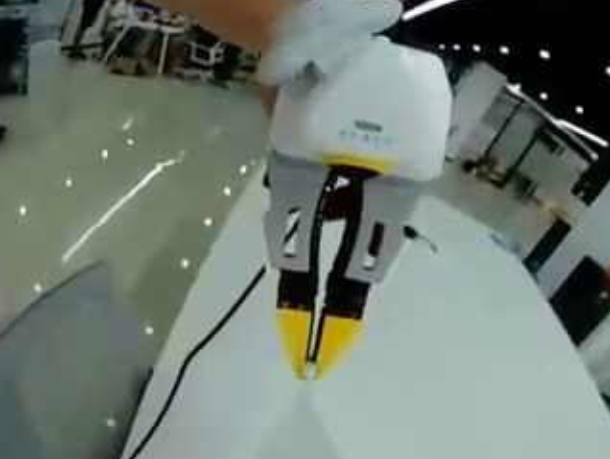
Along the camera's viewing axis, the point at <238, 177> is 382.0 centimeters out.
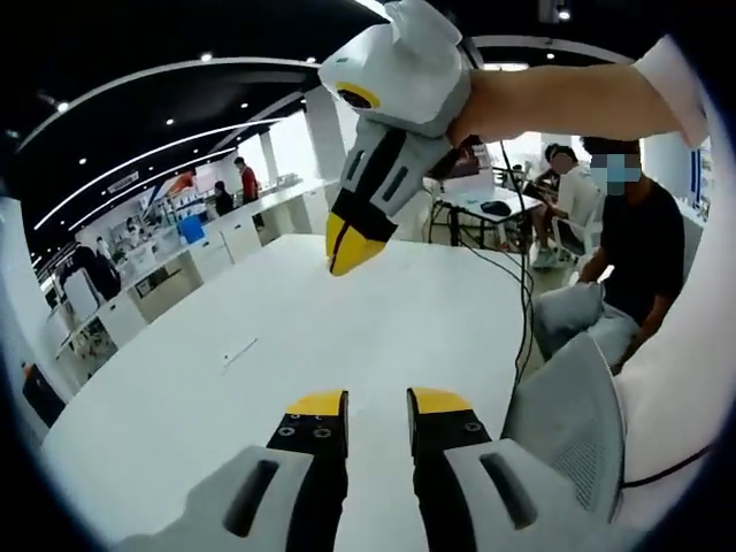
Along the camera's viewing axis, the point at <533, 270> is 182.7 centimeters out.
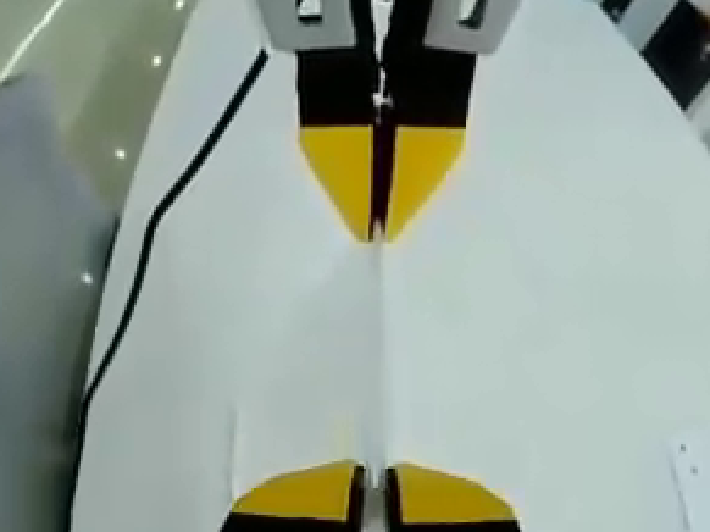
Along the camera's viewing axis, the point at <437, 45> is 12.4 centimeters out.
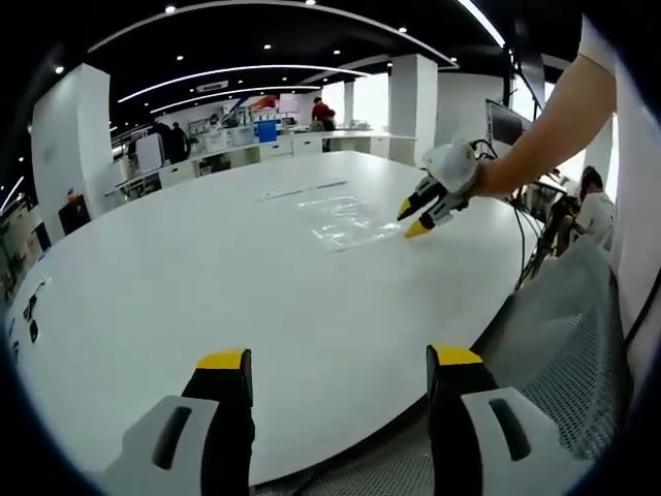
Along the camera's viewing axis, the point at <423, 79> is 292.3 centimeters out.
